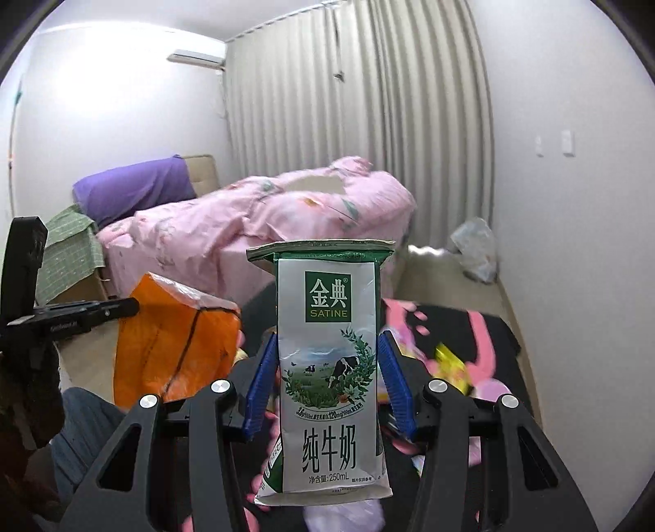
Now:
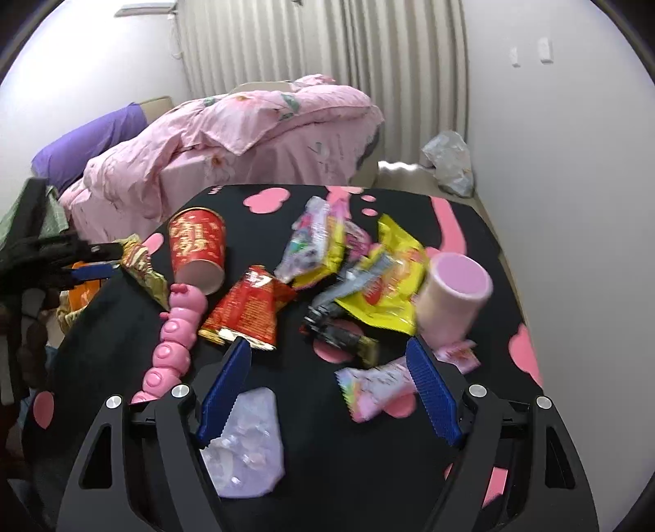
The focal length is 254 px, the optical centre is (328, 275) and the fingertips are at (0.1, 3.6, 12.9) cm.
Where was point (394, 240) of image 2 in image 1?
[448, 364]
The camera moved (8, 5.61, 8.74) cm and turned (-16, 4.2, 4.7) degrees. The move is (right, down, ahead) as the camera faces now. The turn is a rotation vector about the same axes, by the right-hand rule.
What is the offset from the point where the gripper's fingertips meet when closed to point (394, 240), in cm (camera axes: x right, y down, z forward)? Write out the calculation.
Match in image 1: (448, 364)
Lens distortion: too large to triangulate
Depth ≈ 25.9 cm
Right of the camera ≈ 7.0 cm
Down from the camera ≈ -3.7 cm
From the fingertips = (right, down, depth) - fingertips = (7.0, -3.7, 25.9) - (0.1, 3.6, 12.9) = (6.9, -7.3, 13.0) cm
Is that point where the fingertips would close? no
